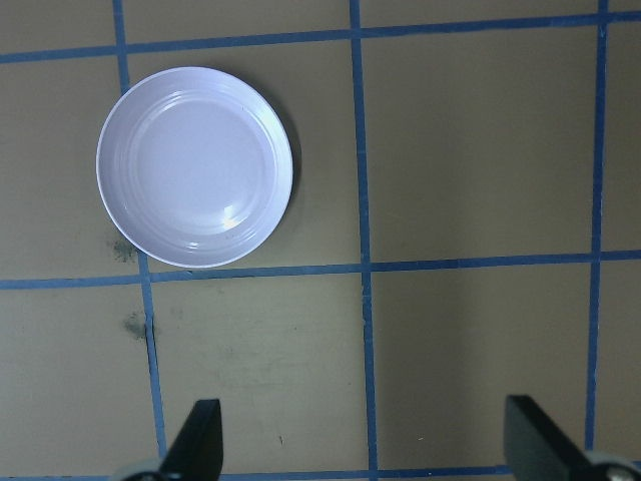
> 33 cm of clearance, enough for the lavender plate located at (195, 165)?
Yes
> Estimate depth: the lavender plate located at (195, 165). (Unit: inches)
19
